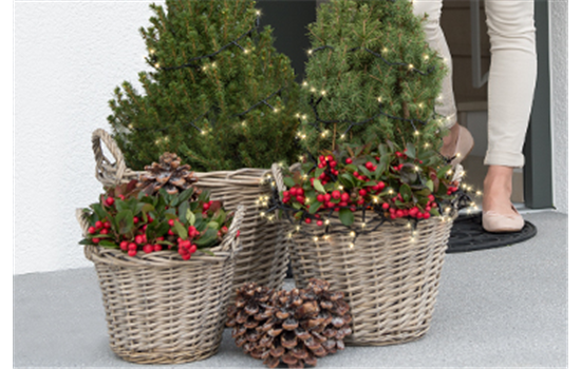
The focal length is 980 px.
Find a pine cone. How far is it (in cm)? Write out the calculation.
Position in the image: (168, 176)
Endpoints: (139, 177), (194, 175)
Span in pixels = √((194 - 139)² + (177 - 175)²) = 55 px
Real span ≈ 9.9 cm
Depth = focal length × real span / span in pixels = 980 × 9.9 / 55 = 176.4 cm
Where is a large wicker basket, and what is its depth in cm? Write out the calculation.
Position in the image: (231, 195)
Endpoints: (94, 132), (286, 252)
Span in pixels = √((286 - 94)² + (252 - 132)²) = 226 px
Real span ≈ 42.9 cm
Depth = focal length × real span / span in pixels = 980 × 42.9 / 226 = 186.0 cm
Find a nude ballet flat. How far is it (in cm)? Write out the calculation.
Position in the image: (502, 221)
Endpoints: (482, 221), (524, 222)
Span in pixels = √((524 - 482)² + (222 - 221)²) = 42 px
Real span ≈ 10.8 cm
Depth = focal length × real span / span in pixels = 980 × 10.8 / 42 = 252.0 cm
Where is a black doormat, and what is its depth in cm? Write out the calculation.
Position in the image: (481, 237)
Endpoints: (450, 235), (536, 233)
Span in pixels = √((536 - 450)² + (235 - 233)²) = 86 px
Real span ≈ 21.6 cm
Depth = focal length × real span / span in pixels = 980 × 21.6 / 86 = 246.1 cm
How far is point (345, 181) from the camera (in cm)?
168.6
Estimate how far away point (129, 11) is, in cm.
240.8
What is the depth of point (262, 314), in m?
1.66
